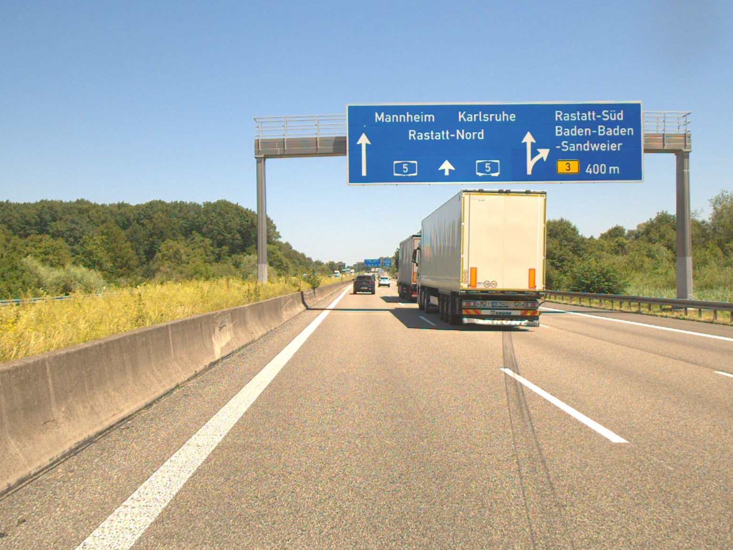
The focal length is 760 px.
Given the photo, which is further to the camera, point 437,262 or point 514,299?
point 437,262

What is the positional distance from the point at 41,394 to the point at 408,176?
1147 inches

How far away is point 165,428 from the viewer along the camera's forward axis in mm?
7716

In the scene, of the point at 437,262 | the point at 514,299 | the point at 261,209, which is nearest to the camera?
the point at 514,299

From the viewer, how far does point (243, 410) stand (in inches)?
343

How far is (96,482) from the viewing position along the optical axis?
5.61 meters

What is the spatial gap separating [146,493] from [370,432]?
2.73m

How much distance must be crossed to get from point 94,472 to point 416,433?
3025 mm

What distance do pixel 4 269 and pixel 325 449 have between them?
2204 inches

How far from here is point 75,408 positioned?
6.96 metres

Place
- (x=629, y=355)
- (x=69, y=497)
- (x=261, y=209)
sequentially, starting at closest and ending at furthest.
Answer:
(x=69, y=497)
(x=629, y=355)
(x=261, y=209)

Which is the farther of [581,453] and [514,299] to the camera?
[514,299]

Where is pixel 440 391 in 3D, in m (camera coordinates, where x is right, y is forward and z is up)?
(1.02, 10.46, -1.52)

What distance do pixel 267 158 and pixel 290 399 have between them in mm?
27132

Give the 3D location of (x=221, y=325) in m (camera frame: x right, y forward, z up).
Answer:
(-2.78, 14.62, -0.92)

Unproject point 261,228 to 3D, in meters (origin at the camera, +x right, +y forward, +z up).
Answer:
(-4.81, 34.94, 2.03)

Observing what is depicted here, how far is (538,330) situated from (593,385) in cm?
1166

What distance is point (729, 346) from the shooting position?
18.0m

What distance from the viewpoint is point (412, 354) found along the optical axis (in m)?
15.4

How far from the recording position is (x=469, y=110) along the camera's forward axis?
114ft

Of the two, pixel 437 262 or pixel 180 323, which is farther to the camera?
pixel 437 262

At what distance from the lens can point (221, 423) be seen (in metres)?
7.97

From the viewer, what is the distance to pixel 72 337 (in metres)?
7.78
